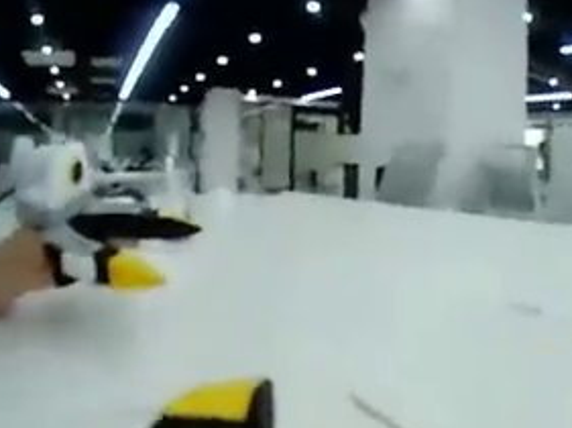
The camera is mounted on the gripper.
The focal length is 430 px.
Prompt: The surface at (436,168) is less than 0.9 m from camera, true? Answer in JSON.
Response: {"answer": false}

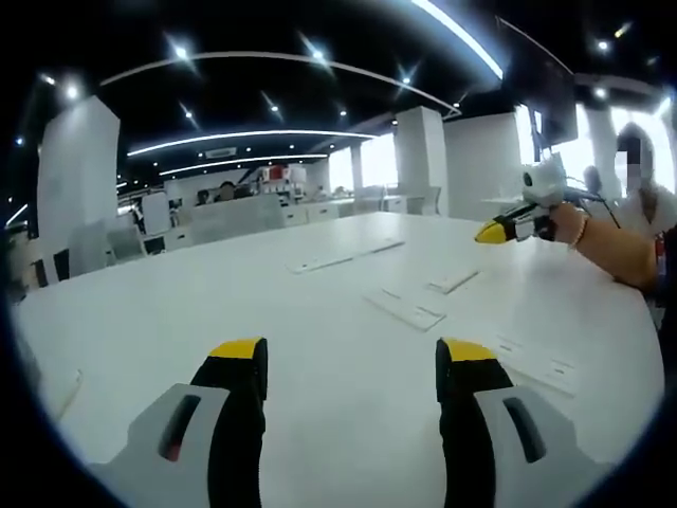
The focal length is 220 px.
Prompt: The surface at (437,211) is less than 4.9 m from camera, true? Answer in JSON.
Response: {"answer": true}

